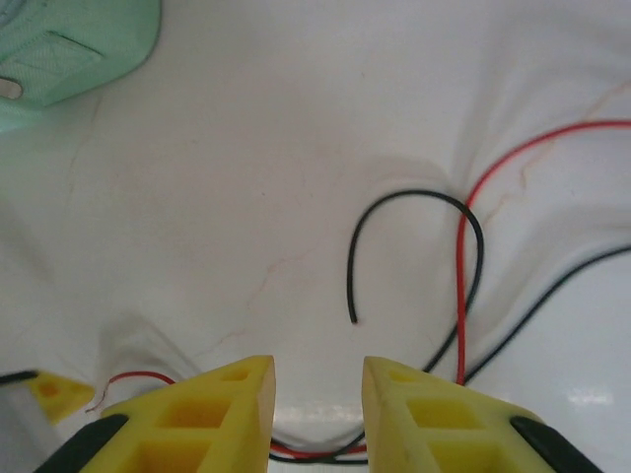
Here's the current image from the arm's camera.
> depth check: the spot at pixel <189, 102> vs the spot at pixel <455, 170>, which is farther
the spot at pixel <189, 102>
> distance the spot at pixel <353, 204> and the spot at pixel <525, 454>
16.0 cm
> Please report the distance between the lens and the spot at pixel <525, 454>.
5.5 cm
